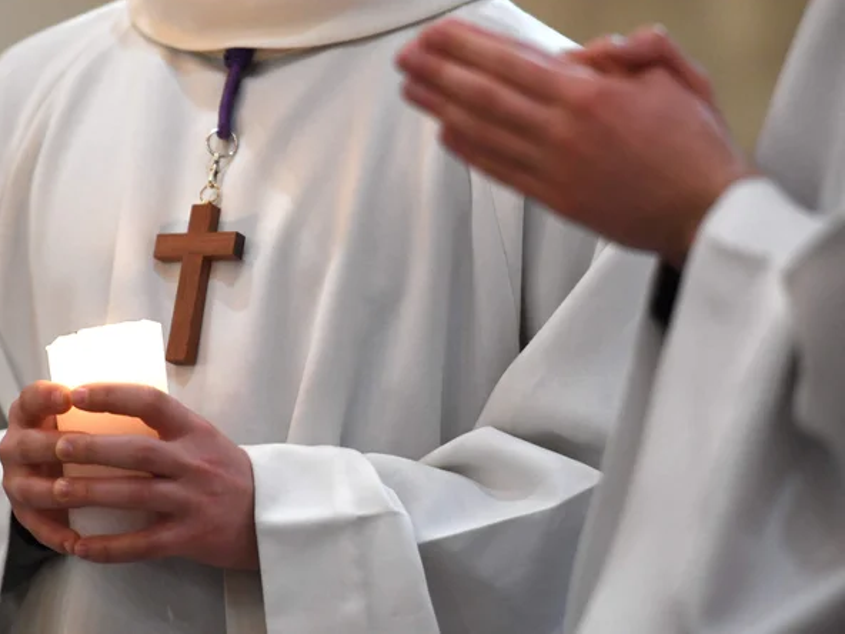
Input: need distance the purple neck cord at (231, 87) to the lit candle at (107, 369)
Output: approximately 10.4 inches
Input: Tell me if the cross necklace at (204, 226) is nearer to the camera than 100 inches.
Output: yes
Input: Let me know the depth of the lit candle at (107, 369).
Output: approximately 40.0 inches
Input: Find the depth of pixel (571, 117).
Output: approximately 33.1 inches
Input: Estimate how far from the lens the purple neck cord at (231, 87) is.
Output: approximately 48.0 inches
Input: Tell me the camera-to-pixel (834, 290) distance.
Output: approximately 30.7 inches
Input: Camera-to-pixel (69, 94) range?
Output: approximately 50.1 inches
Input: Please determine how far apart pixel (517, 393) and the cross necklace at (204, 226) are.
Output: approximately 7.8 inches
